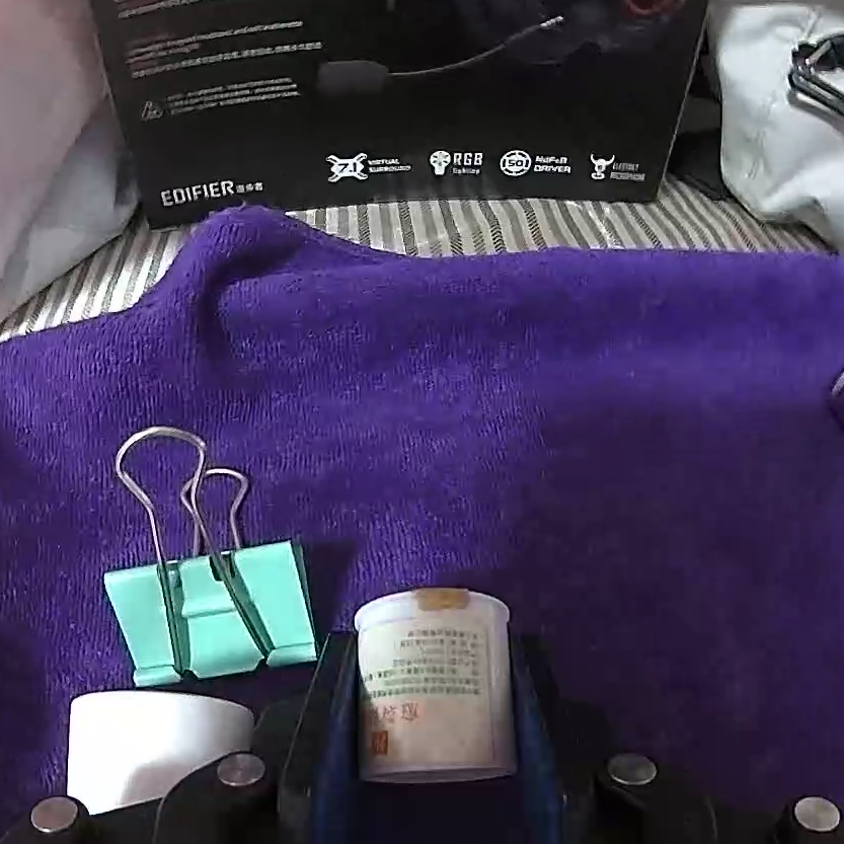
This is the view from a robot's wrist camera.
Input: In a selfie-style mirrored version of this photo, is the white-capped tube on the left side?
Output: No
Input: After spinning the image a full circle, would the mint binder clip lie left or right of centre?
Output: Left
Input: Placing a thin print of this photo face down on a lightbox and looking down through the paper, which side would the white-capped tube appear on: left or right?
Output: Right
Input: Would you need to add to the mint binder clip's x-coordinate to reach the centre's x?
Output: Yes
